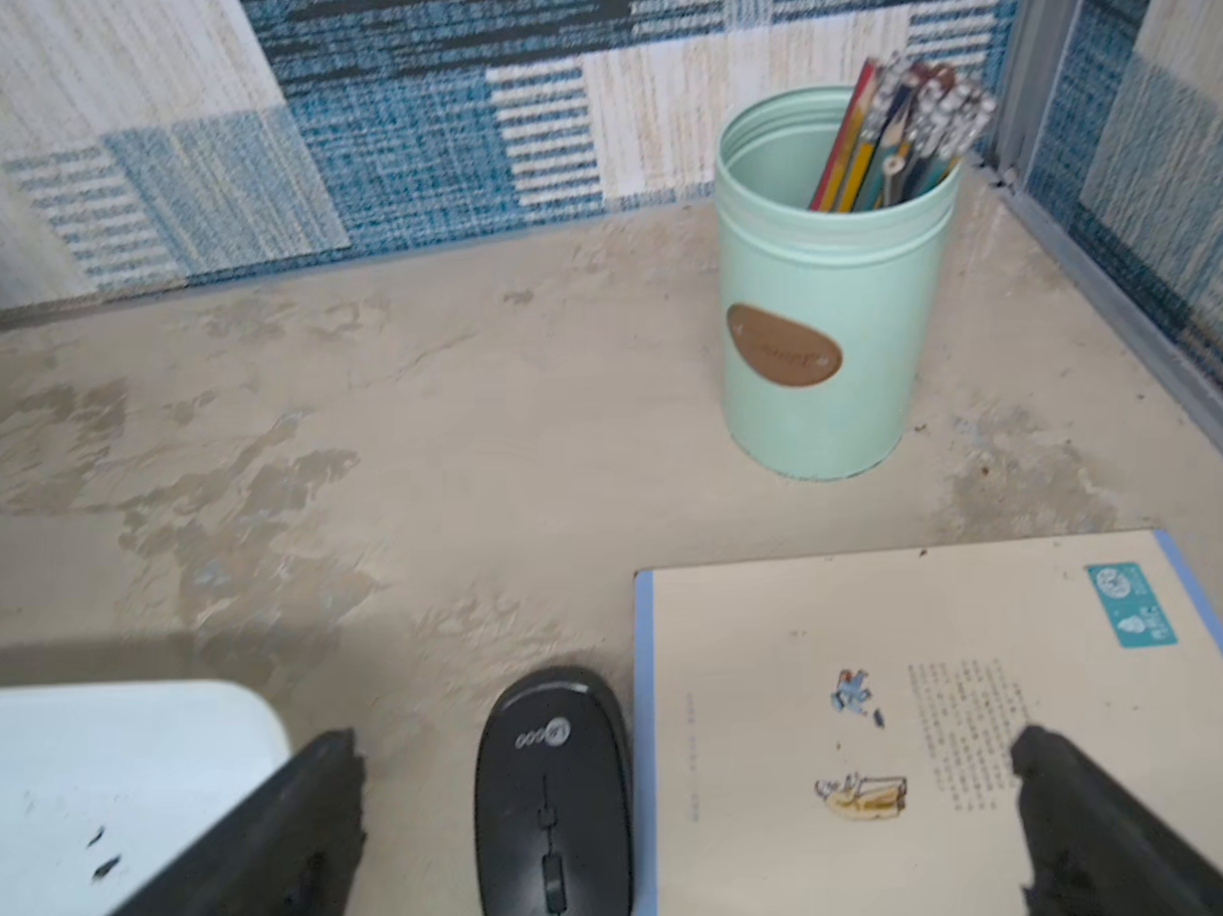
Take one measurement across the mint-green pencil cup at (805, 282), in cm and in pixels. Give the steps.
Actual size ≈ 9.6 cm
Edges: (720, 282), (936, 282)
Size in pixels = 936 − 720 = 216 px
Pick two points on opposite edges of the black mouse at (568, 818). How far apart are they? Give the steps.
Actual size ≈ 5.8 cm
Edges: (474, 822), (629, 817)
Size in pixels = √((629 − 474)² + (822 − 817)²) = 155 px
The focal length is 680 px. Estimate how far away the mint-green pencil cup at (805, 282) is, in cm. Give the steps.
Depth = focal length × actual size / size in pixels = 680 × 9.6 / 216 = 30.2 cm
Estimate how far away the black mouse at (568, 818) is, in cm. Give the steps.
Depth = focal length × actual size / size in pixels = 680 × 5.8 / 155 = 25.4 cm
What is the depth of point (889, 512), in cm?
35.7
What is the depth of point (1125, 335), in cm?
41.9
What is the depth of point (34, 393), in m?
0.466
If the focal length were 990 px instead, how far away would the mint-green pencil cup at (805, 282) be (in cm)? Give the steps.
Depth = focal length × actual size / size in pixels = 990 × 9.6 / 216 = 44.0 cm
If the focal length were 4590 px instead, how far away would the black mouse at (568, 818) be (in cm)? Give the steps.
Depth = focal length × actual size / size in pixels = 4590 × 5.8 / 155 = 171.8 cm
